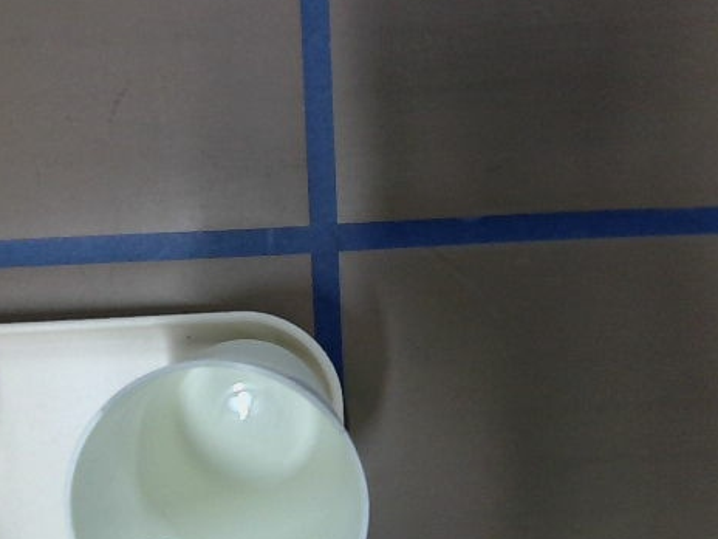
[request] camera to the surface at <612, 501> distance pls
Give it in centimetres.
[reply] ~26.3 cm.
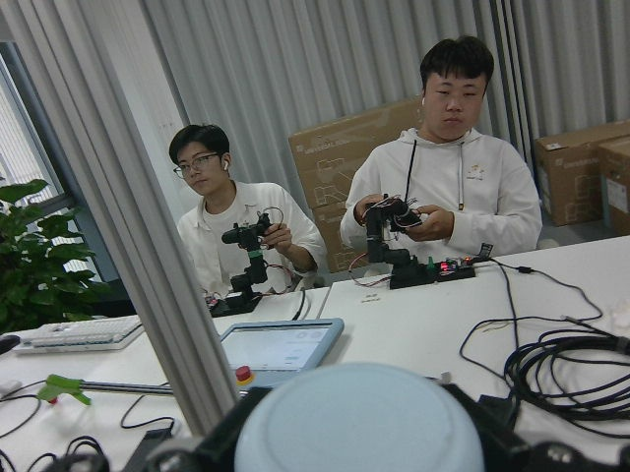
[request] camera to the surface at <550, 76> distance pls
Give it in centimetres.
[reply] ~276.4 cm.
